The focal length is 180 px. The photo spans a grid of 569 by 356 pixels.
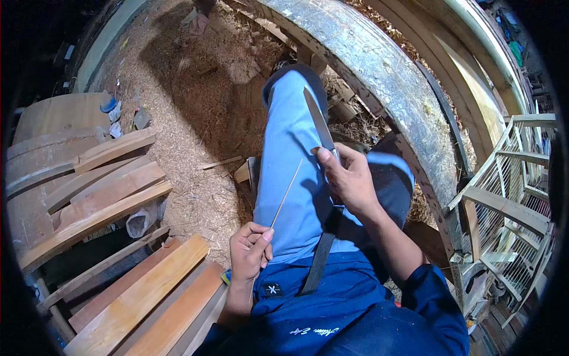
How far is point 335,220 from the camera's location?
1.234 ft

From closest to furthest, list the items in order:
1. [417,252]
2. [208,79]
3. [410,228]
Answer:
[417,252] < [410,228] < [208,79]

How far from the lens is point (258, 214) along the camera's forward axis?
0.35 meters

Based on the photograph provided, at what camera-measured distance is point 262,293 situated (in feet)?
1.14

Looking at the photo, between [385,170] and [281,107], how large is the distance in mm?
310

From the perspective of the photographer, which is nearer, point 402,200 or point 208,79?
point 402,200

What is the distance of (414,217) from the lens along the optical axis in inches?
28.48

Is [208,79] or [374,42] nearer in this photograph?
[374,42]

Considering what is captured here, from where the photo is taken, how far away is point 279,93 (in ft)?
1.05

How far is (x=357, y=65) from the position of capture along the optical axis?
0.23 meters

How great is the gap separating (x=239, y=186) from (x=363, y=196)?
2.137ft

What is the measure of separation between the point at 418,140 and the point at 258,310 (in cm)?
44.5

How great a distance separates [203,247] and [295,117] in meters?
0.87

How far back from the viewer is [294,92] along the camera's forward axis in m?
0.31

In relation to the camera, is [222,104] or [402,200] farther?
[222,104]

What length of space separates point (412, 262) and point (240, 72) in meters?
1.04

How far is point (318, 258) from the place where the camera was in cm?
31.5

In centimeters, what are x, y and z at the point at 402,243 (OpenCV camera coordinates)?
(21.4, 11.6, 26.9)

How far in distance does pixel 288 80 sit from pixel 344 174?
0.671ft

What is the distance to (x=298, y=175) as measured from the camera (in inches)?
12.41

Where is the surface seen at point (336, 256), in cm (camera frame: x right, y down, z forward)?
(9.6, 14.2, 31.1)

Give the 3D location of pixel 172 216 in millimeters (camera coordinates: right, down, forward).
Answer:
(-669, 212, 912)

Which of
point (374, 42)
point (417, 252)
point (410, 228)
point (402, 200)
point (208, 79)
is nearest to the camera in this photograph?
point (374, 42)
